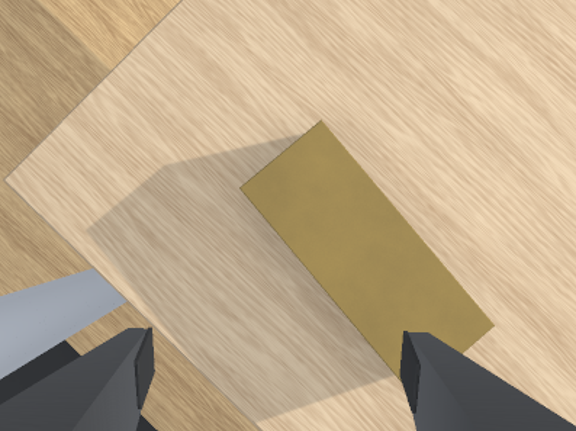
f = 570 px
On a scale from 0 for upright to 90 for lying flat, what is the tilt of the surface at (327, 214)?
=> 90°
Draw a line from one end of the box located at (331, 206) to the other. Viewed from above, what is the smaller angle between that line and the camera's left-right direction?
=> 50°
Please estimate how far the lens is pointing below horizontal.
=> 88°
